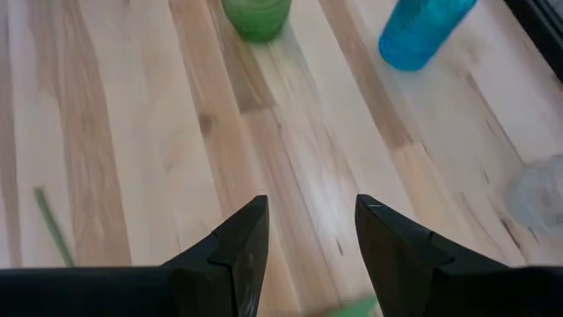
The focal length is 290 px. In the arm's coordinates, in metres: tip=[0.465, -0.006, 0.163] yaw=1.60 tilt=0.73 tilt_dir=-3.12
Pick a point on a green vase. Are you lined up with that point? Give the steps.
Green vase: at (257, 17)
Where the gripper would land if it went straight down: (297, 245)
Error right in the picture: about -0.039 m
Error up in the picture: about 0.211 m
Picture right, in the arm's axes = (cos(yaw), sin(yaw)) = (cos(1.60), sin(1.60)) = (-0.029, 1.000)
Picture up, in the arm's axes = (-sin(yaw), cos(yaw)) = (-1.000, -0.029)
Move = error right * picture right + error up * picture up = -0.039 * (-0.029, 1.000) + 0.211 * (-1.000, -0.029) = (-0.210, -0.045) m
Goal = tip + move = (0.465, -0.006) + (-0.210, -0.045) = (0.255, -0.051) m
Length of the move = sqrt((-0.210)^2 + (-0.045)^2) = 0.215 m
Lined up (within 0.02 m)? 0.215 >= 0.02, so no
